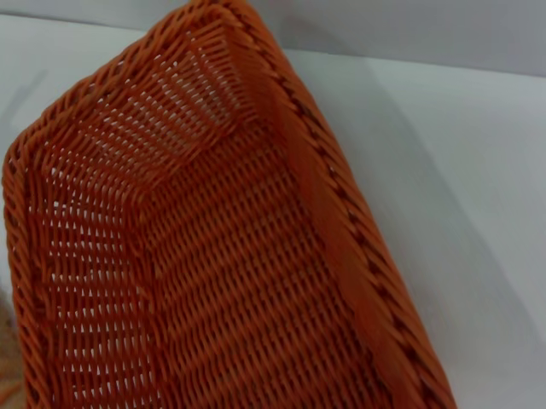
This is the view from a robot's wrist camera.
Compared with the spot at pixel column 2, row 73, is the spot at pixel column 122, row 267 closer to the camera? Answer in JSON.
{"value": true}
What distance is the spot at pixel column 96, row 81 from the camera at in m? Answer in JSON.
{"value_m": 0.333}
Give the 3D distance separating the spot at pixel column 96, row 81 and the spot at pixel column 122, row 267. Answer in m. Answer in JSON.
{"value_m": 0.128}
